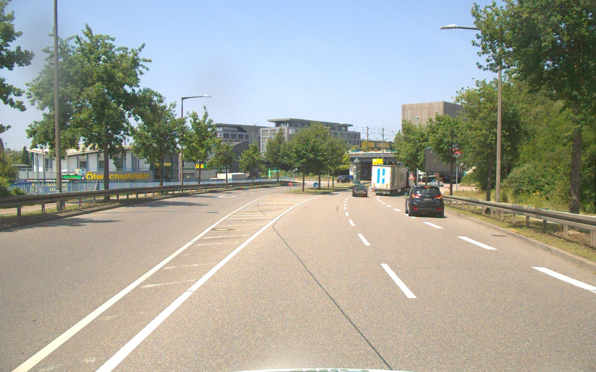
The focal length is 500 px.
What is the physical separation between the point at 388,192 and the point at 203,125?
26613 millimetres

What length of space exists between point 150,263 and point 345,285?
3.91m

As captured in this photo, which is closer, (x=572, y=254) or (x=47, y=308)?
(x=47, y=308)

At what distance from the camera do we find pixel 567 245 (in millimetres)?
11877

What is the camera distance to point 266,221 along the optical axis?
1995 cm

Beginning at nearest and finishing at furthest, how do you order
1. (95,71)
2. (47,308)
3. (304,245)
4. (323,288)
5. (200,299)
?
1. (47,308)
2. (200,299)
3. (323,288)
4. (304,245)
5. (95,71)

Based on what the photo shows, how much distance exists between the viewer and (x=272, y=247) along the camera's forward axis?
12.1 m

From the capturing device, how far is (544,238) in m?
13.5

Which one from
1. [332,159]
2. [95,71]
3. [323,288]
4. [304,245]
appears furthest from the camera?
[332,159]

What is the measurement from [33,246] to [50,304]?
5.78 meters

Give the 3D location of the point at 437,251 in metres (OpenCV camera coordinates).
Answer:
(3.16, 1.54, 11.77)

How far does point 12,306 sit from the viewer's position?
20.0 ft

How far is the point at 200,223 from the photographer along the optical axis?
18.5 m

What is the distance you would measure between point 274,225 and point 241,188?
50386 millimetres

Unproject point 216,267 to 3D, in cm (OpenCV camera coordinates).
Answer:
(-157, 146, 911)

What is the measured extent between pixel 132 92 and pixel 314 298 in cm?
2611

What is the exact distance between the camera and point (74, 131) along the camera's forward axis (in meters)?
25.6

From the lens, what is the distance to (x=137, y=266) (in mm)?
9040

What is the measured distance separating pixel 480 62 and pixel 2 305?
1452 cm

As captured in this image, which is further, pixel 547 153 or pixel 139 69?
pixel 139 69

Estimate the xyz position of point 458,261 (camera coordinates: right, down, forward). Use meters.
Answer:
(3.19, 1.54, 10.27)

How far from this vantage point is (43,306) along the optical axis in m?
6.02

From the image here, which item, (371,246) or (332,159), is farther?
(332,159)
